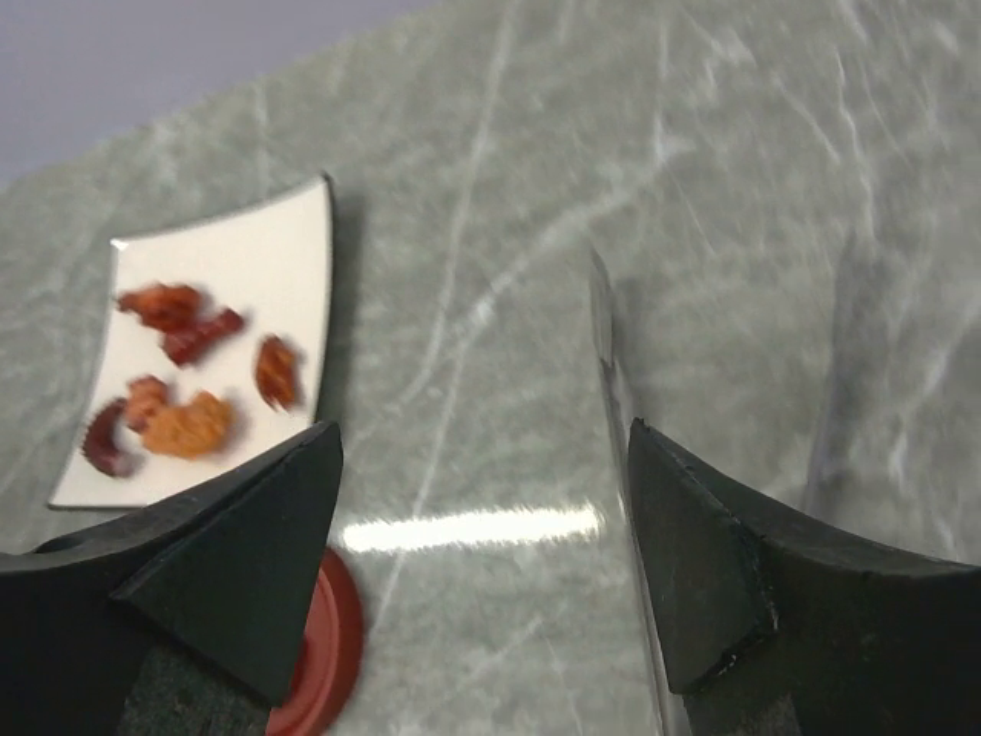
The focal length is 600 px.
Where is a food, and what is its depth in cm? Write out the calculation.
Position in the image: (187, 422)
Edge pixels: (146, 448), (234, 412)
Span in pixels = sqrt((234 - 146)^2 + (448 - 412)^2) = 95 px
True span ≈ 6.0 cm
Depth = focal length * true span / span in pixels = 600 * 6.0 / 95 = 37.9 cm
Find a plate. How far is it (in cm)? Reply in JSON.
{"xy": [276, 252], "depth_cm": 41.0}
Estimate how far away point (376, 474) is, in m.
0.346
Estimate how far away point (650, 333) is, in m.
0.310
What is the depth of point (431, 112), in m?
0.420
